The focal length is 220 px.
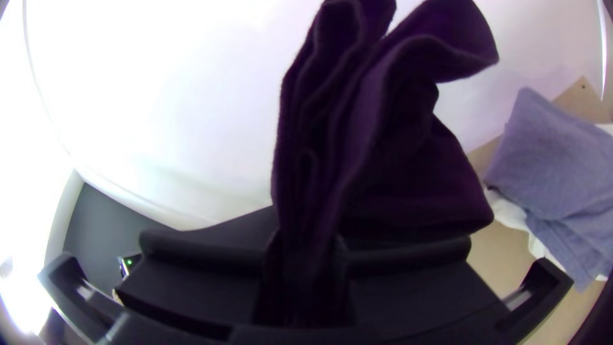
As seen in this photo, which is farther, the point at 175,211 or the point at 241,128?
the point at 175,211

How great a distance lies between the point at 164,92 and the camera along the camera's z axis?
0.40 meters

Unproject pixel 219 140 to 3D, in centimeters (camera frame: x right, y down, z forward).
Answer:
(-22.1, -1.6, 52.9)

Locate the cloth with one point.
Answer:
[415, 153]

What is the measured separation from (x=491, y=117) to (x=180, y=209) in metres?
1.33

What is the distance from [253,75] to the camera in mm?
364

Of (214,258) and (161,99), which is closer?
(214,258)

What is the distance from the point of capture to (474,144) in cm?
32.6

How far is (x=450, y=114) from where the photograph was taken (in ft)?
1.19

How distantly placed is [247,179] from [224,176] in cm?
8.2

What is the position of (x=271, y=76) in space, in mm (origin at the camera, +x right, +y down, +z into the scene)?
(-63, -121, 366)

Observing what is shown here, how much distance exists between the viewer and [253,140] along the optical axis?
521mm

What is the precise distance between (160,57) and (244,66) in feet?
0.58

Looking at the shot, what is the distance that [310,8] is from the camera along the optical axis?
261mm

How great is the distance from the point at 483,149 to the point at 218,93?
1.699 ft

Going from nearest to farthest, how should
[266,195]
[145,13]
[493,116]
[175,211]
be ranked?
[145,13], [493,116], [266,195], [175,211]

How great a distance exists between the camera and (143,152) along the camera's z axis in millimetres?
603

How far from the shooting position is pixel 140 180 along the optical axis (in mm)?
793
